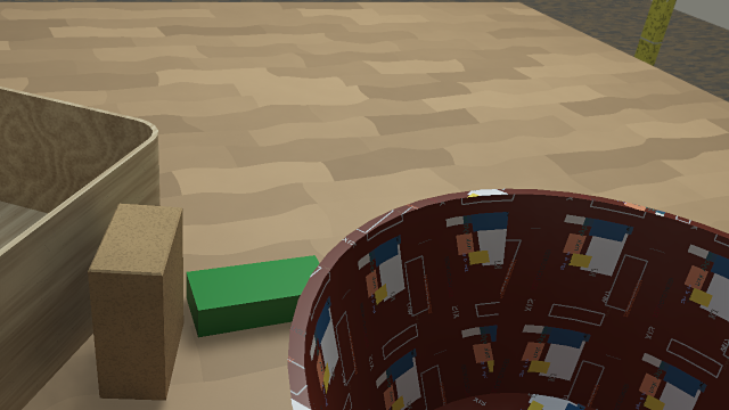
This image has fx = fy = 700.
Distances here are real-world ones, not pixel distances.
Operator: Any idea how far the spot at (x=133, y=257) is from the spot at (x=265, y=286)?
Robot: 95 millimetres
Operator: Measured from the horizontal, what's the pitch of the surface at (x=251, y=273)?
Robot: 0°
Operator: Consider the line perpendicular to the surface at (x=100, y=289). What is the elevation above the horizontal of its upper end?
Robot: 0°
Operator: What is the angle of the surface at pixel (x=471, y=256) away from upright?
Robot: 17°
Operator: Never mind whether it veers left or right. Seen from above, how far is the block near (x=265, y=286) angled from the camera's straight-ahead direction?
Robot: 63°
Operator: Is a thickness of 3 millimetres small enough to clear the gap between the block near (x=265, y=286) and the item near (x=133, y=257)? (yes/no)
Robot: yes
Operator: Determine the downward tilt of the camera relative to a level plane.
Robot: 30°
